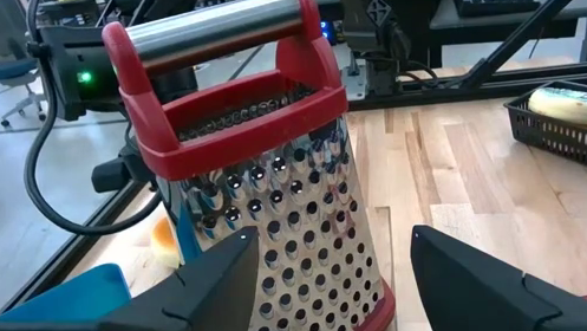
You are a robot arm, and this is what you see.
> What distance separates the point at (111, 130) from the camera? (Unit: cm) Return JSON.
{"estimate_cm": 324.4}
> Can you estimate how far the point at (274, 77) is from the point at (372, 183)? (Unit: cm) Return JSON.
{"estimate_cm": 25.8}
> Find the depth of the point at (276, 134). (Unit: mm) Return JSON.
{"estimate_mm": 194}
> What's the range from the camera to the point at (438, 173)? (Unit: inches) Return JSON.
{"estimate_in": 18.6}
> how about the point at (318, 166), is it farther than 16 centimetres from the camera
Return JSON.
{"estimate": true}
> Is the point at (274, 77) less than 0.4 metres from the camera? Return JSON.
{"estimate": true}
